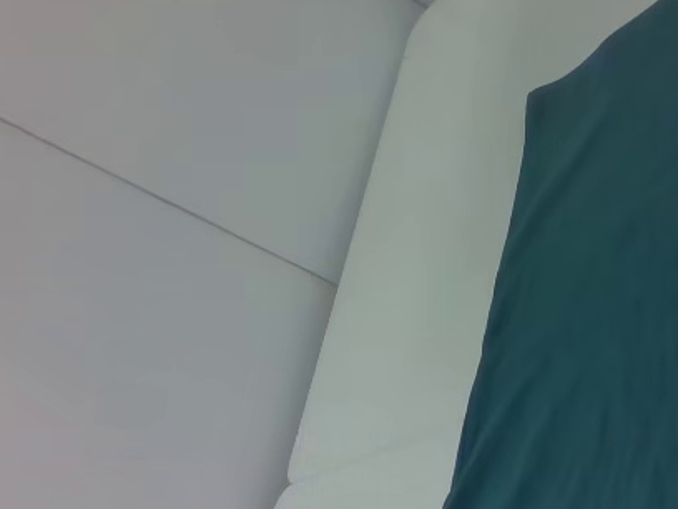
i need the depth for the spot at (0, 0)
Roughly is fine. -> 98 cm.
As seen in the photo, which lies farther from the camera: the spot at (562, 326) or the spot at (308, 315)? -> The spot at (308, 315).
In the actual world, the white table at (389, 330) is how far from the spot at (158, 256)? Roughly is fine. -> 25 cm.
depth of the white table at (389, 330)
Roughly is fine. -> 86 cm.
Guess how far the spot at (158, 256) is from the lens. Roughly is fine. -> 98 cm.
